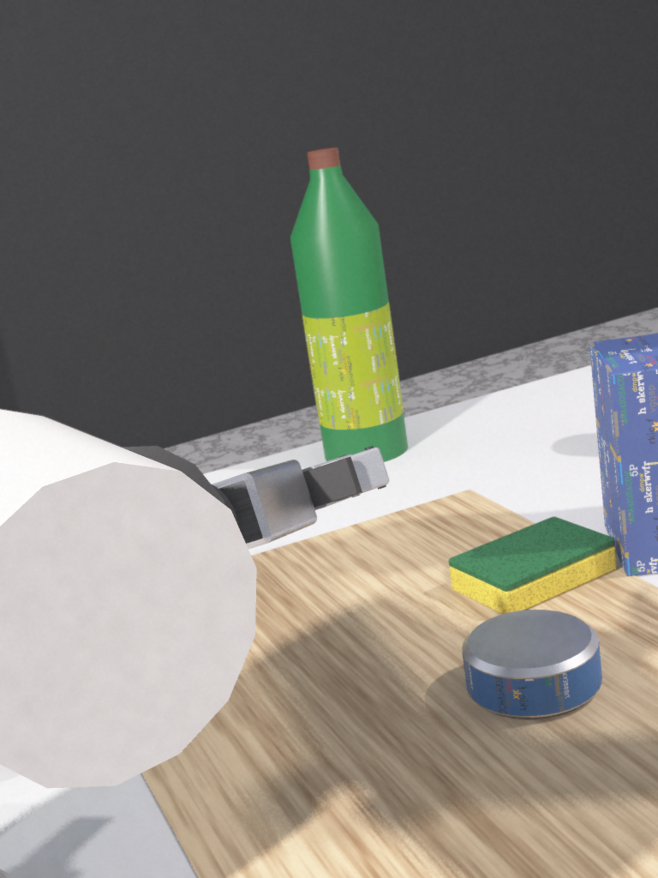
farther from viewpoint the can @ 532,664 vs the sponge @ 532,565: the sponge
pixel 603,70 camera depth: 411.3 cm
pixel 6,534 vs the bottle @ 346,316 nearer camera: pixel 6,534
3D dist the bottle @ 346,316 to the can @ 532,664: 52.8 cm
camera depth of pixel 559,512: 103.3 cm
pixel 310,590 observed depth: 95.4 cm
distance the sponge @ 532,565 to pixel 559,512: 16.8 cm
